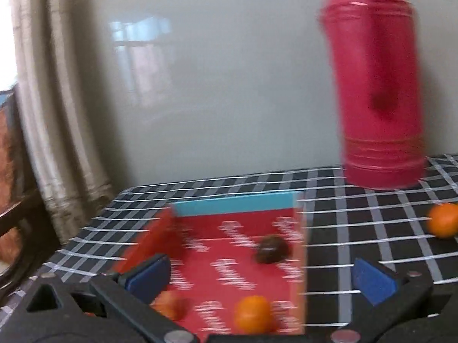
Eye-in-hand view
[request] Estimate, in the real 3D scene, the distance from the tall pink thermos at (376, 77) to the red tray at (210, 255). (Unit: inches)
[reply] Approximately 11.7 in.
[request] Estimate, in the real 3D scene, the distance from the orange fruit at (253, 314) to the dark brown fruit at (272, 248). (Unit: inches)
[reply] Approximately 3.8 in.
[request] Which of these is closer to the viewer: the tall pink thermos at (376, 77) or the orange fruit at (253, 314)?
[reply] The orange fruit is nearer the lens.
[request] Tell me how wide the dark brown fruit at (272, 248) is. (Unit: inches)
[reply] About 1.4 in.
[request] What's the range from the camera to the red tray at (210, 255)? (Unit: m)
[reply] Close to 0.322 m.
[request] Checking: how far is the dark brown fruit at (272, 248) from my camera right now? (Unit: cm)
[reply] 28.8 cm, roughly.
